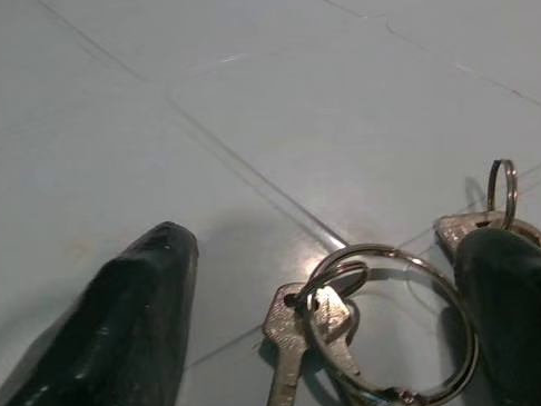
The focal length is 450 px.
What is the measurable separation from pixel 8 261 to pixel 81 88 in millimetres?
77

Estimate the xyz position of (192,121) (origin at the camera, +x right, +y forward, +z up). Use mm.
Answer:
(-26, 148, 26)

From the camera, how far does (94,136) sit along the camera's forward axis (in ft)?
0.47

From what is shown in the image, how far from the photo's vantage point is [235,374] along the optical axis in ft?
0.30

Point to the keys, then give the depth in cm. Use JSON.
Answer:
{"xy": [334, 322], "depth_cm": 9.4}

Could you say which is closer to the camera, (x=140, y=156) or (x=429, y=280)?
(x=429, y=280)

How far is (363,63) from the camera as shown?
0.581ft

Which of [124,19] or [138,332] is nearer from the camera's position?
[138,332]

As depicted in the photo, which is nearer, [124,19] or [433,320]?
[433,320]

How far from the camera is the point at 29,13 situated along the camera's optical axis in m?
0.20

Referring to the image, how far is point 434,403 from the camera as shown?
82mm

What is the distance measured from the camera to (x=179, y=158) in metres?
0.14

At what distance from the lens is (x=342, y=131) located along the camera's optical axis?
0.15m

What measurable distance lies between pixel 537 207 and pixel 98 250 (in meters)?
0.12

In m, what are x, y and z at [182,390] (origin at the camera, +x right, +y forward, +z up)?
(-0.017, 0.087, -0.037)

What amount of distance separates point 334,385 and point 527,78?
14.9 centimetres

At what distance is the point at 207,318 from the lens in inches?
3.86
